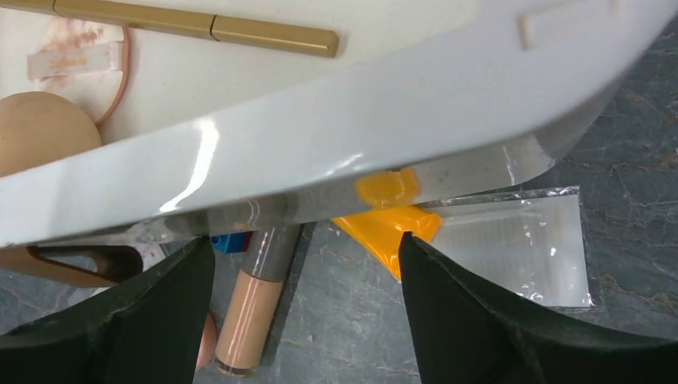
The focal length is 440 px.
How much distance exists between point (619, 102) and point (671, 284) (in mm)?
96

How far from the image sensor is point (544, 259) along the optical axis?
24.6cm

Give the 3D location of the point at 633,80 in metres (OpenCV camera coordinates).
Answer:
(0.154, -0.059, 0.239)

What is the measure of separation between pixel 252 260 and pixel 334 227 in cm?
5.9

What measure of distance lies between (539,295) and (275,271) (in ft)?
0.515

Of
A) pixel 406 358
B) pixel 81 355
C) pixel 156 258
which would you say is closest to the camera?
pixel 81 355

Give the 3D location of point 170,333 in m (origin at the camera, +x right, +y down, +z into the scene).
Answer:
(-0.040, 0.033, 0.100)

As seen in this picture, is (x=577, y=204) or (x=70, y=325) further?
(x=577, y=204)

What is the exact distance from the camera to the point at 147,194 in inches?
3.82

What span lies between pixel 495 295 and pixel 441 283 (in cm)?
1.5

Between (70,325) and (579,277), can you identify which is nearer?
(70,325)

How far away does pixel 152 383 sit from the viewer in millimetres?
89

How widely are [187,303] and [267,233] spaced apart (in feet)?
0.558

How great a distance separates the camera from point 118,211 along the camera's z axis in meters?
0.100

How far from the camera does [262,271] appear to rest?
0.283 m

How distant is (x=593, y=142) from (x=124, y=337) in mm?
248

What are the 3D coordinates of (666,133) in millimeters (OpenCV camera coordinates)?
(166, -29, 232)

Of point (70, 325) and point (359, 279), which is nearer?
point (70, 325)

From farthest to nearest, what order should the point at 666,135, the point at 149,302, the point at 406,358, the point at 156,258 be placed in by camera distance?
the point at 156,258
the point at 406,358
the point at 666,135
the point at 149,302

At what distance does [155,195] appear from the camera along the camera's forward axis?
0.316 feet

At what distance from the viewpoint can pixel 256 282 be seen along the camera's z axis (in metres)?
0.284

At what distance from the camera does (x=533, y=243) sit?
24.9 centimetres

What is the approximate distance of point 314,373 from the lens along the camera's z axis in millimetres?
293
